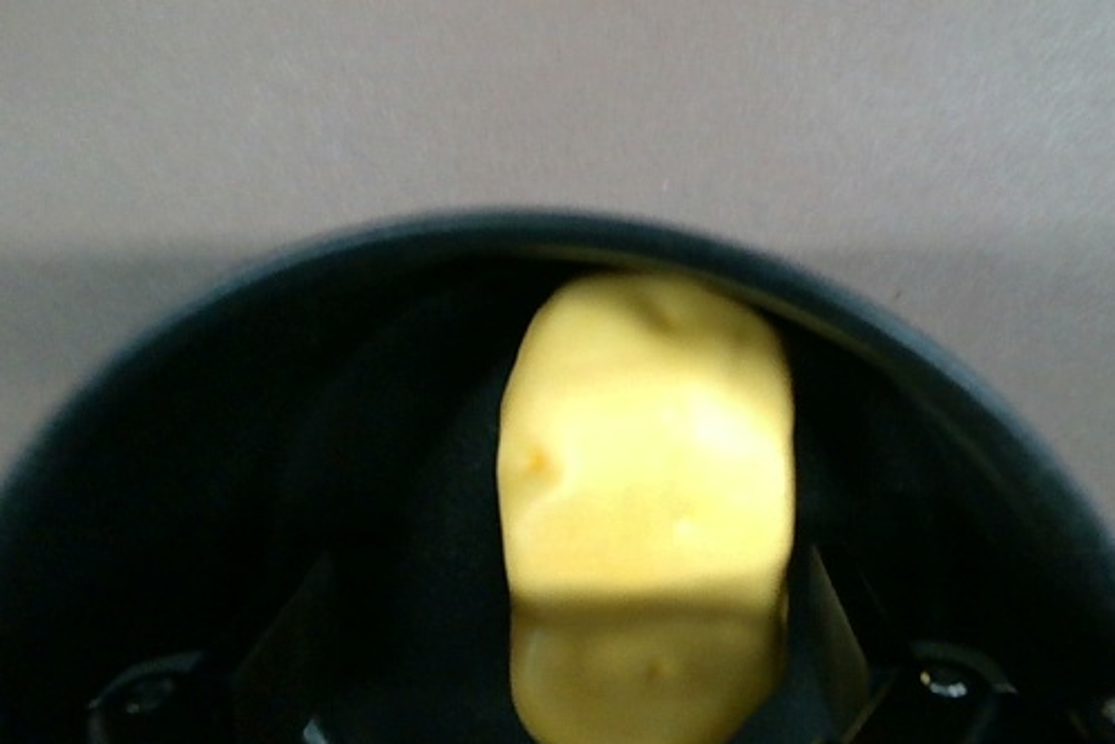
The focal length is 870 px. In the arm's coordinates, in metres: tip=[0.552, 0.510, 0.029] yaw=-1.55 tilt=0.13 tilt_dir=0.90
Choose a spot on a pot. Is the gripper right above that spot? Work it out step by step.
Pot: pixel (179, 452)
Where the gripper would land: (573, 568)
Gap right in the image ≈ -0.067 m
Gap up in the image ≈ 0.026 m
Image right, in the arm's axes = (cos(yaw), sin(yaw)) = (cos(-1.55), sin(-1.55)) = (0.021, -1.000)
Image up, in the arm's axes = (-sin(yaw), cos(yaw)) = (1.000, 0.021)
Move = gap right * image right + gap up * image up = -0.067 * (0.021, -1.000) + 0.026 * (1.000, 0.021) = (0.025, 0.068) m
Goal = tip + move = (0.552, 0.510) + (0.025, 0.068) = (0.577, 0.578) m
Length of the move = sqrt(0.025^2 + 0.068^2) = 0.072 m
Lined up (within 0.02 m)? 0.072 >= 0.02, so no
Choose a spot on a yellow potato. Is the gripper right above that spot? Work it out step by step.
Yellow potato: pixel (644, 485)
Where the gripper would land: (573, 568)
Gap right in the image ≈ 0.015 m
Gap up in the image ≈ 0.022 m
Image right, in the arm's axes = (cos(yaw), sin(yaw)) = (cos(-1.55), sin(-1.55)) = (0.021, -1.000)
Image up, in the arm's axes = (-sin(yaw), cos(yaw)) = (1.000, 0.021)
Move = gap right * image right + gap up * image up = 0.015 * (0.021, -1.000) + 0.022 * (1.000, 0.021) = (0.022, -0.015) m
Goal = tip + move = (0.552, 0.510) + (0.022, -0.015) = (0.574, 0.495) m
Length of the move = sqrt(0.022^2 + (-0.015)^2) = 0.027 m
Lined up (within 0.02 m)? 0.027 >= 0.02, so no
